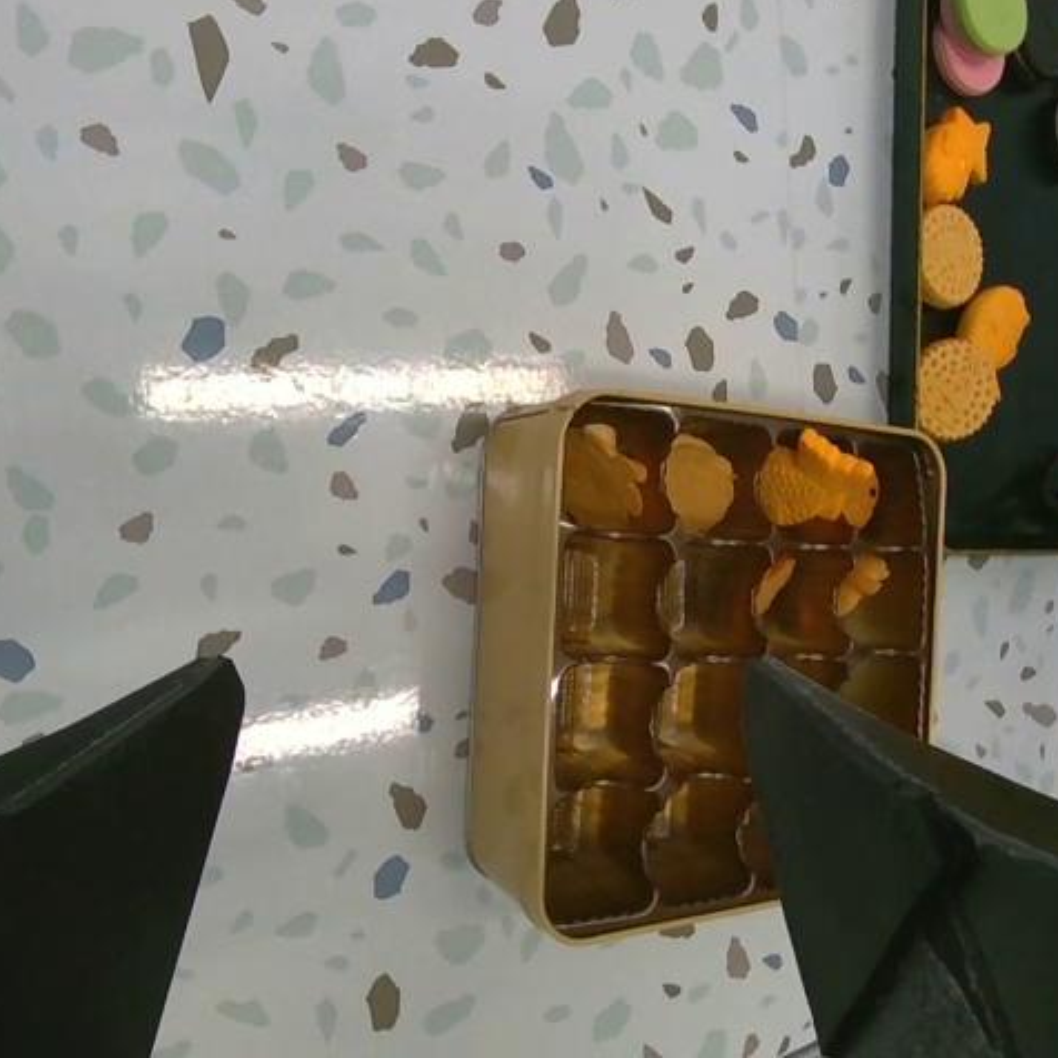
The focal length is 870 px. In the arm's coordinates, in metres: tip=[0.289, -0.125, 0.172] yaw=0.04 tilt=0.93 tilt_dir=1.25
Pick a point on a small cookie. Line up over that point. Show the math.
Small cookie: pixel (952, 247)
Spot straight below the gripper: (302, 607)
Offset right in the image ≈ 0.300 m
Offset up in the image ≈ 0.164 m
Image right, in the arm's axes = (cos(yaw), sin(yaw)) = (cos(0.04), sin(0.04)) = (0.999, 0.040)
Image up, in the arm's axes = (-sin(yaw), cos(yaw)) = (-0.040, 0.999)
Move = offset right × image right + offset up × image up = 0.300 × (0.999, 0.040) + 0.164 × (-0.040, 0.999) = (0.293, 0.176) m
Target = tip + move = (0.289, -0.125) + (0.293, 0.176) = (0.582, 0.051) m
Distance to move = √(0.293² + 0.176²) = 0.342 m
Already lined up (within 0.02 m)? 0.342 ≥ 0.02, so no
